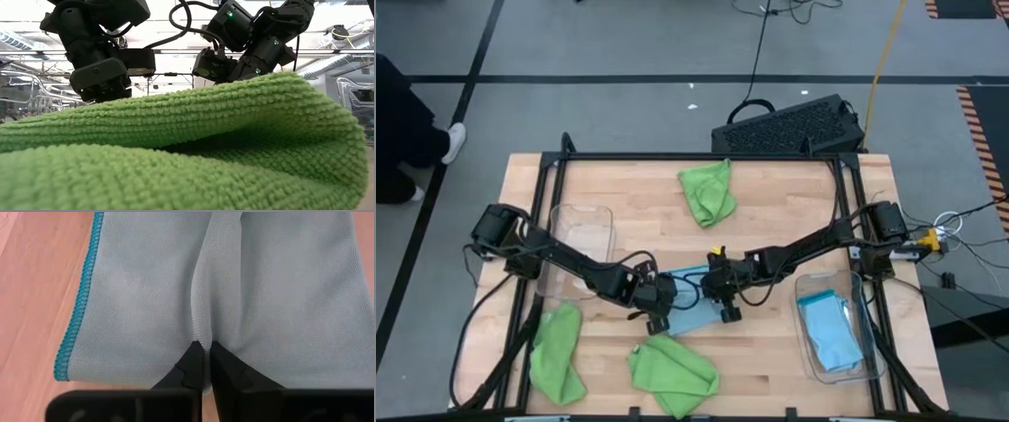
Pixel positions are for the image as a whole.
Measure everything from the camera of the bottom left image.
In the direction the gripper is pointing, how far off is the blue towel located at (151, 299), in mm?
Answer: 15 mm
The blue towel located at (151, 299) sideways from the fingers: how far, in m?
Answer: 0.032 m to the left
